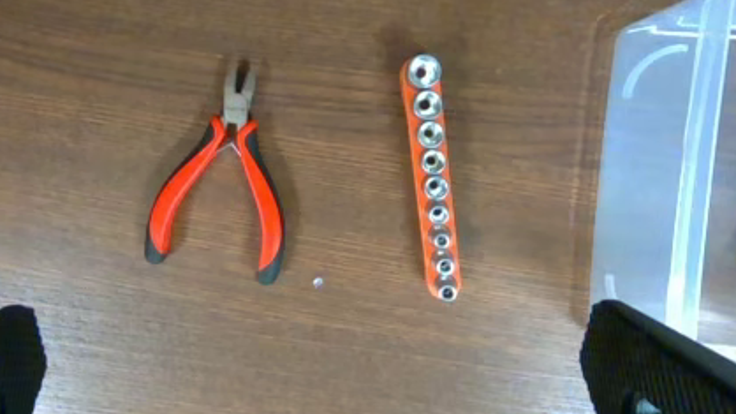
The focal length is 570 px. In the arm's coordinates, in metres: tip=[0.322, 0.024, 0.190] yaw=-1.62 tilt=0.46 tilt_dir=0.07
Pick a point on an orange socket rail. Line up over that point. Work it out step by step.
Orange socket rail: at (423, 101)
Going straight down, the gripper lands at: (336, 195)
Gap right in the picture ~ 0.042 m
Gap up in the picture ~ 0.048 m
Picture right, in the arm's axes = (cos(yaw), sin(yaw)) = (cos(-1.62), sin(-1.62)) = (-0.049, -0.999)
Picture up, in the arm's axes = (-sin(yaw), cos(yaw)) = (0.999, -0.049)
Move = gap right * picture right + gap up * picture up = 0.042 * (-0.049, -0.999) + 0.048 * (0.999, -0.049) = (0.046, -0.044) m
Goal = tip + move = (0.322, 0.024) + (0.046, -0.044) = (0.368, -0.020) m
Distance to move = sqrt(0.046**2 + (-0.044)**2) = 0.064 m
Lined up to begin with (within 0.02 m)? 0.064 >= 0.02, so no
